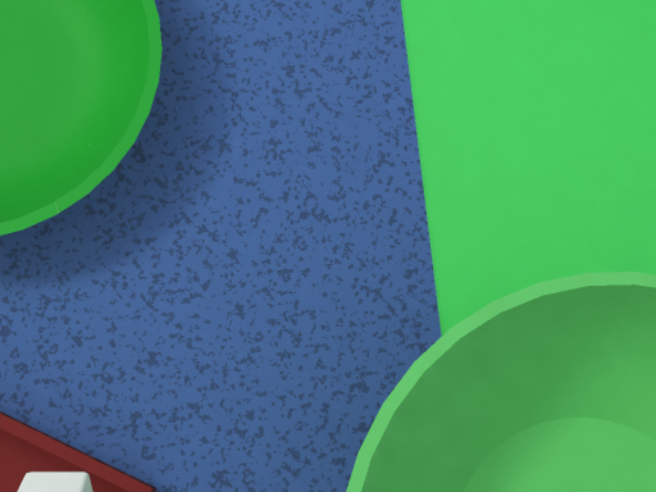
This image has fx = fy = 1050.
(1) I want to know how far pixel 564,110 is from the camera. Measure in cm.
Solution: About 28.8 cm.
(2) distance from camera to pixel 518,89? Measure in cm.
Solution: About 28.9 cm.
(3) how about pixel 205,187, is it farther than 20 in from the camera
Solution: No.
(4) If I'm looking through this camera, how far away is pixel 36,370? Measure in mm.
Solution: About 262 mm.
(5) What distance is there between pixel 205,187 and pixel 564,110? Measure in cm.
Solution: About 10.0 cm.
